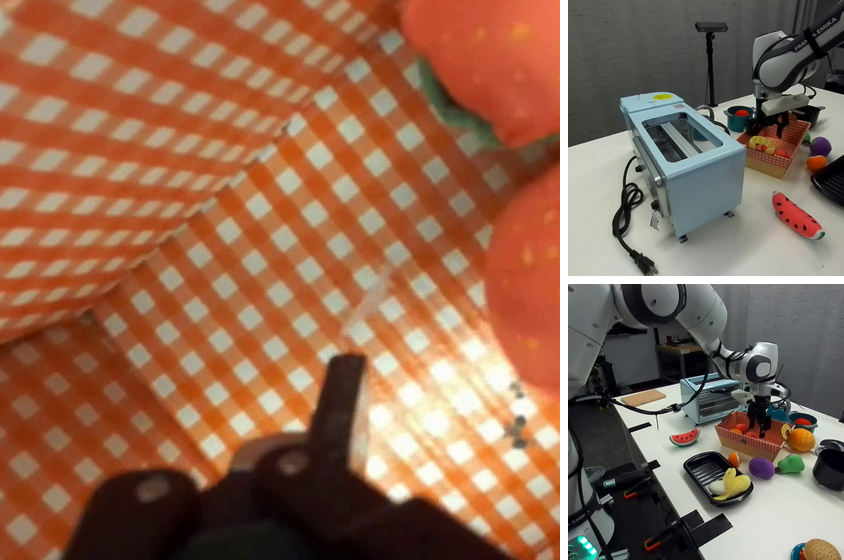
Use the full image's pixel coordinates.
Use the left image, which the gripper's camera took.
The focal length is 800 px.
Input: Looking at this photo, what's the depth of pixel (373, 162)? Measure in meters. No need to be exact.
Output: 0.20m, roughly.
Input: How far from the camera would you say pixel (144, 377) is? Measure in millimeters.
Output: The depth is 229mm.
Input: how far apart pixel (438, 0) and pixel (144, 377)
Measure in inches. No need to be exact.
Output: It's about 5in.
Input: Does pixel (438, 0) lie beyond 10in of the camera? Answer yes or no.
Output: no
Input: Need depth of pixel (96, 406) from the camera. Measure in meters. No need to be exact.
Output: Its depth is about 0.22m.
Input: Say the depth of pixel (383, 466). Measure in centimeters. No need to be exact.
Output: The depth is 22cm.
